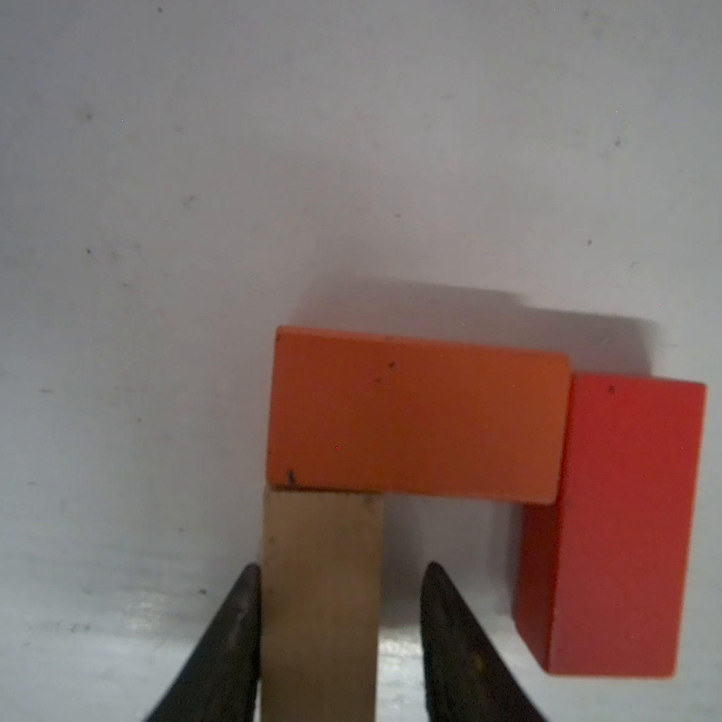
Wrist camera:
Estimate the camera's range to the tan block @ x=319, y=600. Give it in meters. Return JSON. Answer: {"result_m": 0.081}
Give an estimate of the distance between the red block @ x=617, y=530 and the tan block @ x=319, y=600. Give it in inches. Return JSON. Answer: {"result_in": 2.4}
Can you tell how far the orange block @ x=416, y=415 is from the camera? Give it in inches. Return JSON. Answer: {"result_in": 3.1}
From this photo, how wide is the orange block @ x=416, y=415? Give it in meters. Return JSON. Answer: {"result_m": 0.028}
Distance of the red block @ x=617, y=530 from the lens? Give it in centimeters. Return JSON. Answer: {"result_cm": 8.1}
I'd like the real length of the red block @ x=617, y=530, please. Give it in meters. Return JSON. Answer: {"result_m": 0.058}
